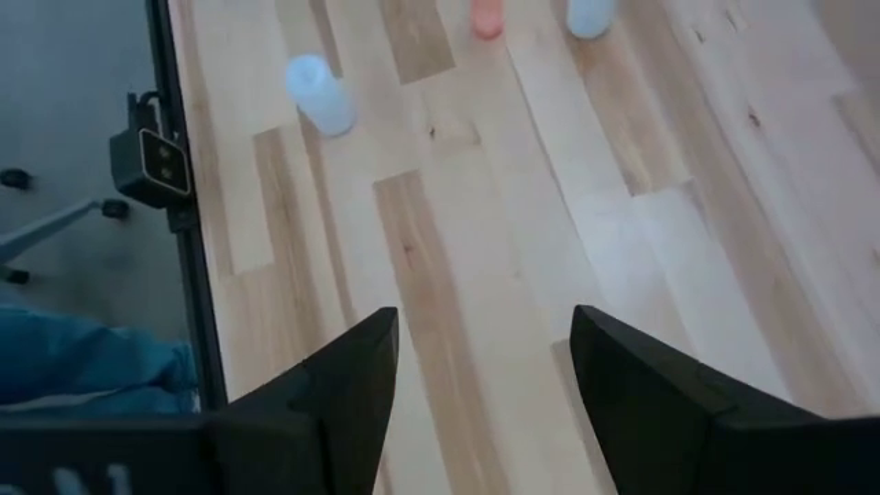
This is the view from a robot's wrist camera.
Give the true size of the small vial located at [316, 90] along its longest axis. Report lengths in cm. Use a full sentence. Judging from the image, the small vial located at [316, 90] is about 6.3 centimeters long.
Judging by the image, how wide do you think the small vial located at [316, 90] is in cm? Use a full sentence. The estimated width of the small vial located at [316, 90] is 3.3 centimeters.
How much distance separates the camera from the small vial located at [316, 90] in cm? Use a full sentence. The range from the camera to the small vial located at [316, 90] is 30.1 centimeters.
